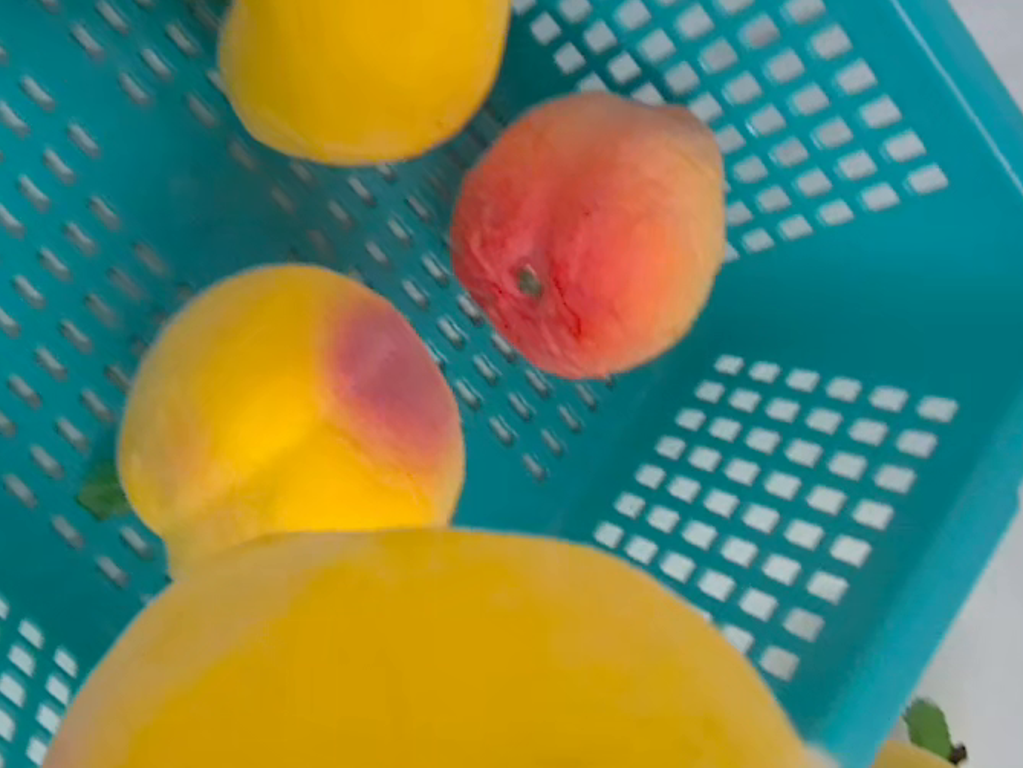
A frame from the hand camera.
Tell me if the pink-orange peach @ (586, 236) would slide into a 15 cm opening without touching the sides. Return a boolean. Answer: true
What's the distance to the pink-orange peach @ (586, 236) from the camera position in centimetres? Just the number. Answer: 23.9
